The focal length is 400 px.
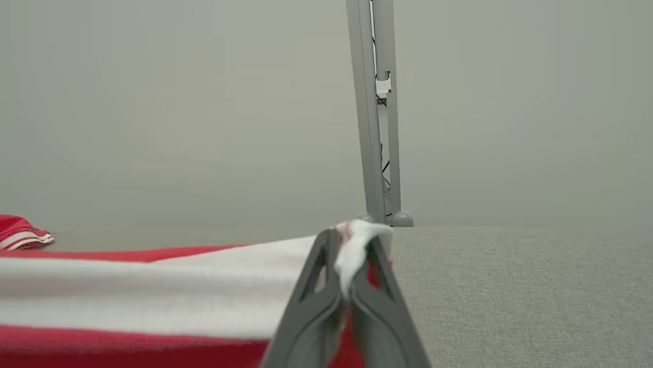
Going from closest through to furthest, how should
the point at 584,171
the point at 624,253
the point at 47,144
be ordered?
the point at 624,253, the point at 584,171, the point at 47,144

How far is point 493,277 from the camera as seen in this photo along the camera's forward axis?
33.1 cm

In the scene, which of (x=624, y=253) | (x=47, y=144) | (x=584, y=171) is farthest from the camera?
(x=47, y=144)

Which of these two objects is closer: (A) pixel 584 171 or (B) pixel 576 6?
(B) pixel 576 6

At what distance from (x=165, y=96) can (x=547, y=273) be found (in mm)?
700

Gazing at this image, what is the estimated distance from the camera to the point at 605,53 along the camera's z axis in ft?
1.91

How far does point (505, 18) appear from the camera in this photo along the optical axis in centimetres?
59.8

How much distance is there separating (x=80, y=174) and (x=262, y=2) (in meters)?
0.56

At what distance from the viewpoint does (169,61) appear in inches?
29.02

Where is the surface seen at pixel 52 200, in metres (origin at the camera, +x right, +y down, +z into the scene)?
(-0.630, 0.038, 0.926)

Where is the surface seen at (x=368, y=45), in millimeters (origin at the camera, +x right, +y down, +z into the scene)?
(68, -225, 659)

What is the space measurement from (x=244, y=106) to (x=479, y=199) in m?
0.46

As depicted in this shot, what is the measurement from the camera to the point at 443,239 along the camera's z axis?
0.41 meters

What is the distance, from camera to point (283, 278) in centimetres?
10.4

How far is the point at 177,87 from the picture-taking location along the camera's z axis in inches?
29.68

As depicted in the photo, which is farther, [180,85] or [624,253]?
[180,85]

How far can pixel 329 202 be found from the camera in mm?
776

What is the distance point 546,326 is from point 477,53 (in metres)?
0.47

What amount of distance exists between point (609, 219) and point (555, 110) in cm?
21.8

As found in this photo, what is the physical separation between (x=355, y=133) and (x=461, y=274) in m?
0.41

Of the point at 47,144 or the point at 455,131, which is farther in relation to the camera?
the point at 47,144

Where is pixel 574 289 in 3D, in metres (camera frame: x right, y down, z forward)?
(0.198, 0.084, 0.307)

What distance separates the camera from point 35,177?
2.993ft
